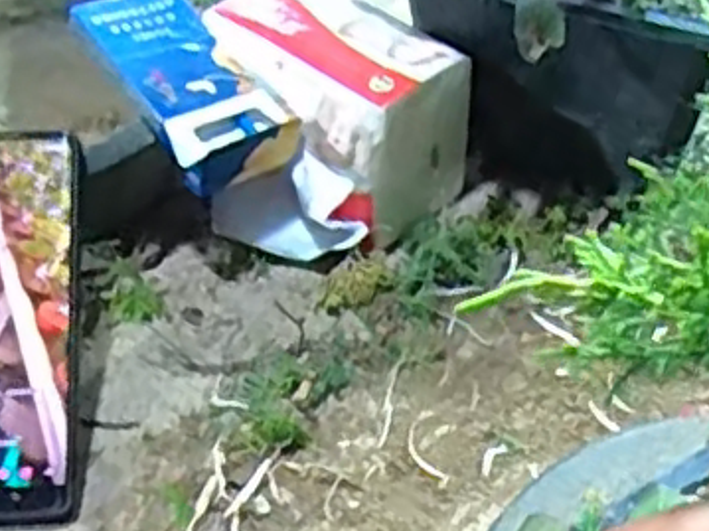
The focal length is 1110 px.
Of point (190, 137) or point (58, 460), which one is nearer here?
point (58, 460)

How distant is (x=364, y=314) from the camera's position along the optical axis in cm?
52.9

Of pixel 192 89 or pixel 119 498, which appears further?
pixel 192 89

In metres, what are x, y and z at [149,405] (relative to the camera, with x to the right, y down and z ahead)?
(-0.091, 0.063, 0.504)

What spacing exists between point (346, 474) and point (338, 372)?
0.175 feet

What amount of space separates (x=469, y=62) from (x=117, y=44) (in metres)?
0.162

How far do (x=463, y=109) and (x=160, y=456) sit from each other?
219mm

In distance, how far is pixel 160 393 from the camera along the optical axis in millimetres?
508

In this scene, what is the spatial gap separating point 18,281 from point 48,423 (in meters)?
0.064

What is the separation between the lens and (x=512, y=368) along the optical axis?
0.504 m

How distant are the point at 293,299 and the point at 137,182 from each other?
94 mm

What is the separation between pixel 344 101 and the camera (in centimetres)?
51.8

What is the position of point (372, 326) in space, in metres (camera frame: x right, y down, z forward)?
(0.009, 0.029, 0.525)

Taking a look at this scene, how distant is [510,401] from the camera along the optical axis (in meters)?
0.490

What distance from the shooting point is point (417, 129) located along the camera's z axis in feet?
1.750

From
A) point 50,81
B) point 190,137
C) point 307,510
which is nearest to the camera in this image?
point 307,510

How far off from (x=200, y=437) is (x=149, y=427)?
2.5cm

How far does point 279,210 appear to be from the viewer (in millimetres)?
548

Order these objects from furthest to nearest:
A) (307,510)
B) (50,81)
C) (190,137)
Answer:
(50,81), (190,137), (307,510)

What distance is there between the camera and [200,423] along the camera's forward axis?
492 mm

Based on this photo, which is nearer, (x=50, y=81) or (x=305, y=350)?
(x=305, y=350)

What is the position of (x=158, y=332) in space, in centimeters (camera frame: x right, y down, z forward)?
(-9.1, 3.2, 53.3)

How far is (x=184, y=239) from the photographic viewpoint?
1.880 ft
